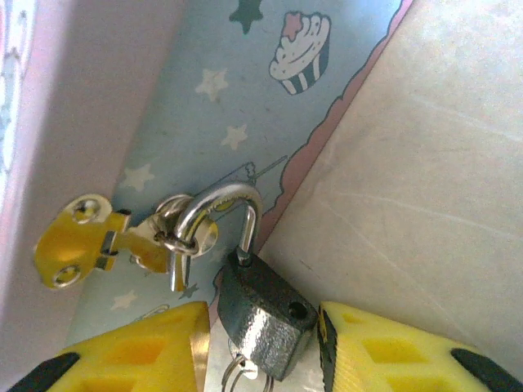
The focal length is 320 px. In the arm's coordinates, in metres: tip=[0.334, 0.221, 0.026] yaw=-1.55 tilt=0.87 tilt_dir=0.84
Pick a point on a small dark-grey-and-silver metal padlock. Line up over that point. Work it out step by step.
Small dark-grey-and-silver metal padlock: at (261, 314)
Where the gripper would land: (262, 318)
Gap right in the image ≈ 0.001 m
Gap up in the image ≈ 0.002 m
Image right, in the arm's axes = (cos(yaw), sin(yaw)) = (cos(-1.55), sin(-1.55)) = (0.021, -1.000)
Image up, in the arm's axes = (-sin(yaw), cos(yaw)) = (1.000, 0.021)
Move = gap right × image right + gap up × image up = 0.001 × (0.021, -1.000) + 0.002 × (1.000, 0.021) = (0.002, -0.001) m
New position = tip + move = (0.334, 0.221) + (0.002, -0.001) = (0.336, 0.220) m
Distance to move = √(0.002² + (-0.001)²) = 0.002 m
Lined up already (within 0.02 m)? 0.002 < 0.02, so yes
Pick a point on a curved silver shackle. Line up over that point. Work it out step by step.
Curved silver shackle: at (225, 200)
Where the gripper would land: (262, 318)
Gap right in the image ≈ 0.006 m, ignoring height (the point only appears left of the landing spot because of the viewpoint)
Gap up in the image ≈ 0.033 m
Image right, in the arm's axes = (cos(yaw), sin(yaw)) = (cos(-1.55), sin(-1.55)) = (0.021, -1.000)
Image up, in the arm's axes = (-sin(yaw), cos(yaw)) = (1.000, 0.021)
Move = gap right × image right + gap up × image up = 0.006 × (0.021, -1.000) + 0.033 × (1.000, 0.021) = (0.033, -0.005) m
New position = tip + move = (0.334, 0.221) + (0.033, -0.005) = (0.367, 0.216) m
Distance to move = √(0.033² + (-0.005)²) = 0.033 m
Lined up already (within 0.02 m)? 0.033 ≥ 0.02, so no
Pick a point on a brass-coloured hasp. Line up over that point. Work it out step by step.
Brass-coloured hasp: at (82, 241)
Where the gripper would land: (262, 318)
Gap right in the image ≈ -0.006 m
Gap up in the image ≈ 0.023 m
Image right, in the arm's axes = (cos(yaw), sin(yaw)) = (cos(-1.55), sin(-1.55)) = (0.021, -1.000)
Image up, in the arm's axes = (-sin(yaw), cos(yaw)) = (1.000, 0.021)
Move = gap right × image right + gap up × image up = -0.006 × (0.021, -1.000) + 0.023 × (1.000, 0.021) = (0.023, 0.006) m
New position = tip + move = (0.334, 0.221) + (0.023, 0.006) = (0.357, 0.227) m
Distance to move = √(0.023² + 0.006²) = 0.024 m
Lined up already (within 0.02 m)? 0.024 ≥ 0.02, so no
